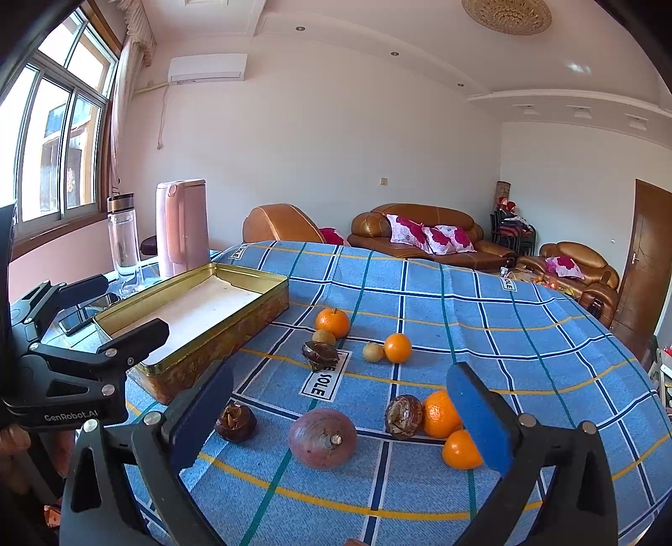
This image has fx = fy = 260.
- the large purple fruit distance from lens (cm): 15.5
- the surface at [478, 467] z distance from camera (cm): 15.8
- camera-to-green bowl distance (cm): no green bowl in view
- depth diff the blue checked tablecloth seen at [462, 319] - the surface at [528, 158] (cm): -257.8
